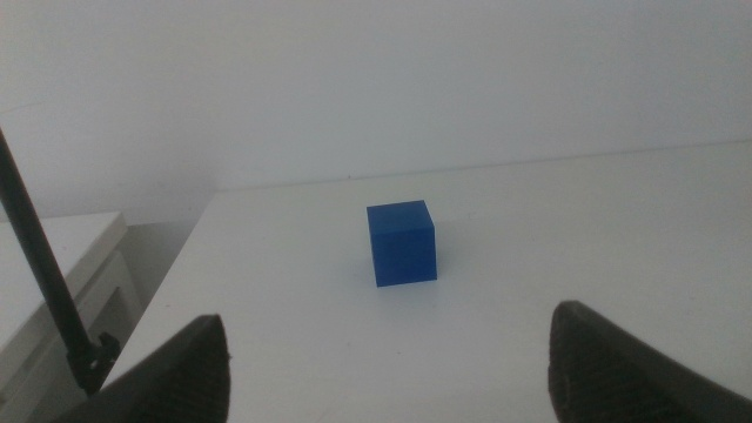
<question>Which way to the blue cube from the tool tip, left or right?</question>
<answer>Right.</answer>
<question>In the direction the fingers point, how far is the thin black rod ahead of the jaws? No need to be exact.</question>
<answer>27 cm.</answer>
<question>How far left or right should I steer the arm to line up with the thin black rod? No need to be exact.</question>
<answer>Left 26 cm.</answer>
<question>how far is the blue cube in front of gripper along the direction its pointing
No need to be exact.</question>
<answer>28 cm.</answer>
